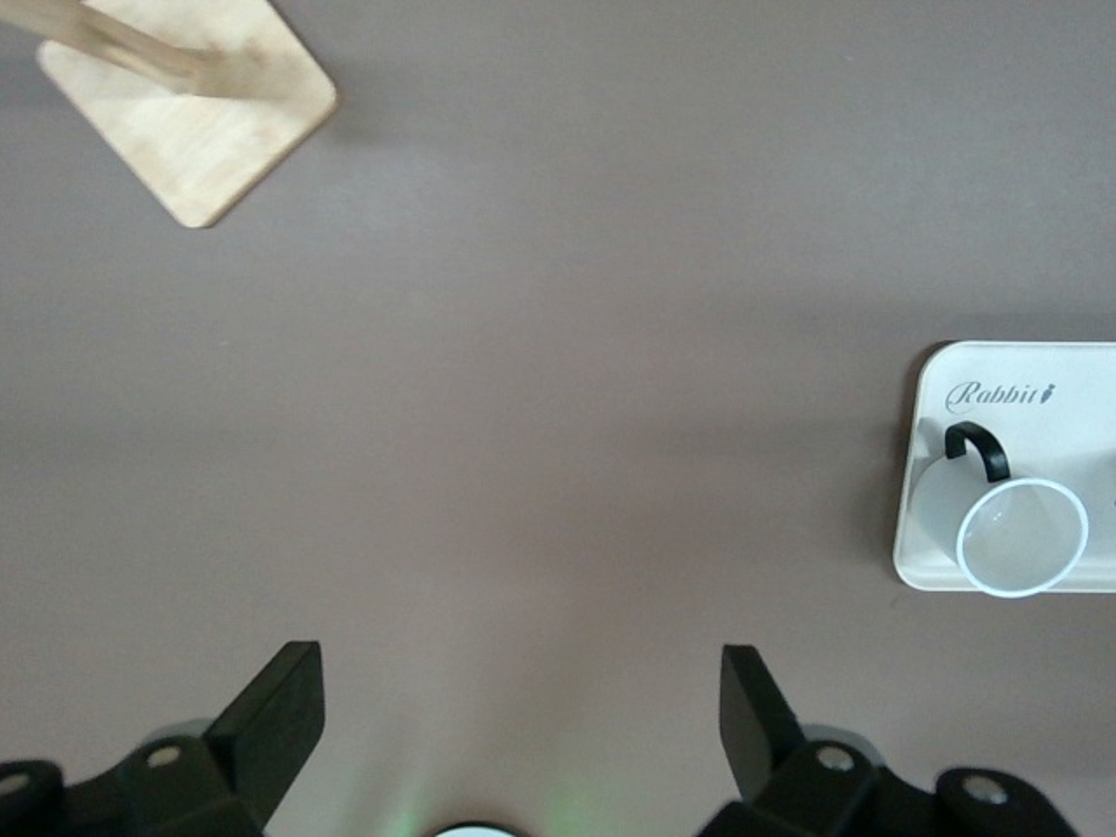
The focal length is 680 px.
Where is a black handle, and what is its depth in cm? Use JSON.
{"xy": [966, 431], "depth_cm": 51.2}
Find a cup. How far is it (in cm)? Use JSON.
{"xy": [1013, 532], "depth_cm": 56.0}
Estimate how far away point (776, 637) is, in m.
0.62
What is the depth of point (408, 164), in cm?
51.6
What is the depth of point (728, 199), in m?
0.52
